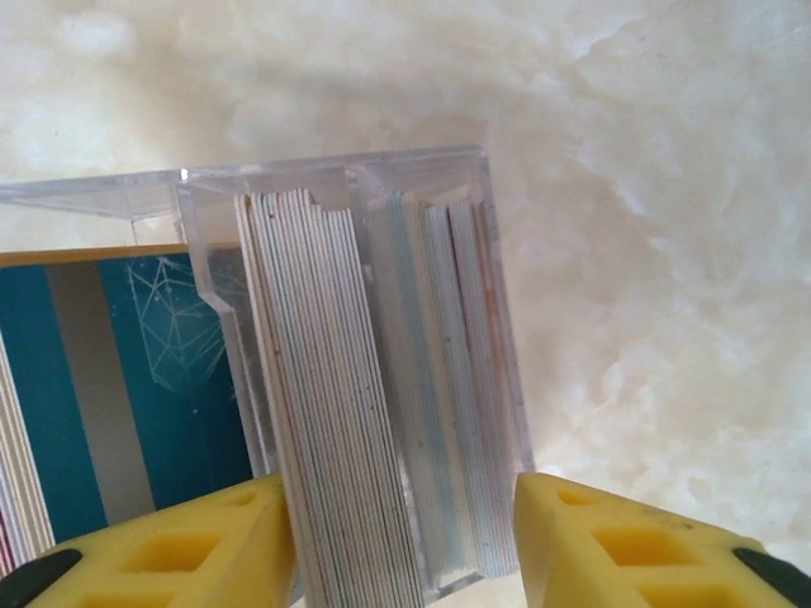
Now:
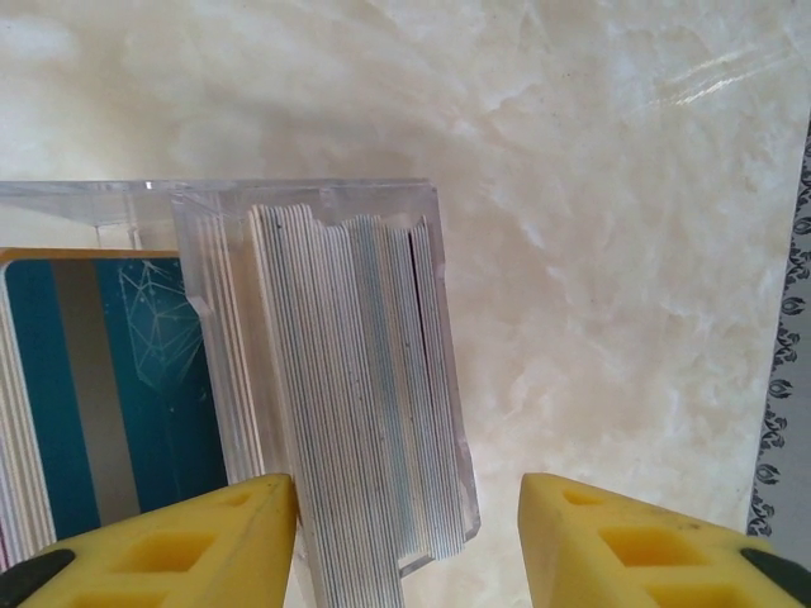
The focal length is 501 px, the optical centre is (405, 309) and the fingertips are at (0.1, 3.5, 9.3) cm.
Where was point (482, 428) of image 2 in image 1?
[568, 422]
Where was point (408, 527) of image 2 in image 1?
[453, 542]
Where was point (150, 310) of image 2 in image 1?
[166, 309]
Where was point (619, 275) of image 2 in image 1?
[744, 243]
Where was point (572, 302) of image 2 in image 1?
[680, 277]
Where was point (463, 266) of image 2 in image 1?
[545, 241]
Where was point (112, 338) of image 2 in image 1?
[119, 338]
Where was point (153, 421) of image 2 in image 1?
[173, 424]
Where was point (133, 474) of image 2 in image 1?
[148, 479]
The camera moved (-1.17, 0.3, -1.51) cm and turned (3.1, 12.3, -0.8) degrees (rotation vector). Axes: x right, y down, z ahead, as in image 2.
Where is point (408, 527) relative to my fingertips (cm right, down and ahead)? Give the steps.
Match in image 1: (453, 542)
Lens distortion: small
With the camera's turn undone = (453, 542) rotated by (-3.1, -12.3, 0.8) degrees = (341, 577)
Shift in x = 341 - 408 = -67 px
Pixels from centre = 341 - 405 = -64 px
Depth = (focal length * move right - pixels from centre * move ahead) / shift = (501 * (-1.17) - (-64) * (-1.51)) / (-67) = (-586.17 - 96.64) / (-67) = -682.81 / (-67) = 10.2 cm
Right of the camera = (x - centre x) * depth / focal length = (408 - 405) * 10.2 / 501 = 0.1 cm
Down from the camera = (y - centre y) * depth / focal length = (527 - 309) * 10.2 / 501 = 4.4 cm
From the fingertips = (right, down, depth) - fingertips = (0.1, 4.4, 10.2) - (0.1, 3.5, 9.3) = (0.0, 0.9, 0.9) cm
Between the fingers? maybe
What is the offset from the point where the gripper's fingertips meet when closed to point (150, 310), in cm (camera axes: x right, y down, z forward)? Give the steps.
Match in image 1: (166, 309)
Lens distortion: small
With the camera's turn undone = (166, 309) rotated by (-3.1, -12.3, 0.8) degrees = (16, 334)
Shift in x = 16 - 150 = -134 px
Pixels from centre = 16 - 405 = -389 px
Depth = (focal length * move right - pixels from centre * move ahead) / shift = (501 * (-1.17) - (-389) * (-1.51)) / (-134) = (-586.17 - 587.39) / (-134) = -1173.56 / (-134) = 8.8 cm
Right of the camera = (x - centre x) * depth / focal length = (150 - 405) * 8.8 / 501 = -4.5 cm
Down from the camera = (y - centre y) * depth / focal length = (310 - 309) * 8.8 / 501 = 0.0 cm
From the fingertips = (right, down, depth) - fingertips = (-4.5, 0.0, 8.8) - (0.1, 3.5, 9.3) = (-4.6, -3.5, -0.5) cm
Between the fingers? no
